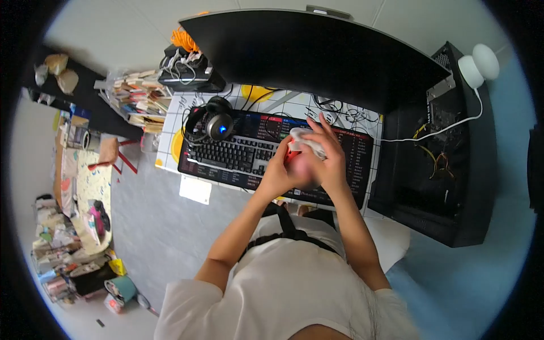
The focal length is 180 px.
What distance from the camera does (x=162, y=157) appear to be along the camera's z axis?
69.5 centimetres

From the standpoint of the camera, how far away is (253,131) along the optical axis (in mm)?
637

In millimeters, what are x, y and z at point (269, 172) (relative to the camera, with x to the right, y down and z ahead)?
(-18, 5, 337)

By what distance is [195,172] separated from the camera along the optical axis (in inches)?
26.15

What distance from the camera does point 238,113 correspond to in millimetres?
617

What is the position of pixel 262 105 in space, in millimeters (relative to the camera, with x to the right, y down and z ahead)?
(-64, -246, 641)

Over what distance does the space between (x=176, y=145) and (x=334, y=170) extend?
0.683 m

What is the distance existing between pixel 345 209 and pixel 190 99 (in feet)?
2.485

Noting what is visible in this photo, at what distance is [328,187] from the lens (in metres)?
0.308

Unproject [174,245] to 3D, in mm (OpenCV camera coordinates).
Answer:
(-1298, 949, 1743)

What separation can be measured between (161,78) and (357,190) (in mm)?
942

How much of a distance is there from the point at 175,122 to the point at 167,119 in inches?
2.55

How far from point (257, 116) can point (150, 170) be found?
170.2 centimetres

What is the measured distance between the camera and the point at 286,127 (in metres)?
0.621

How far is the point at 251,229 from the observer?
0.351 m

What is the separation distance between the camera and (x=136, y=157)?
169.1 cm

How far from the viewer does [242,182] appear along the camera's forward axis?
64.0 cm

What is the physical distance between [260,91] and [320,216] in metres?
0.576
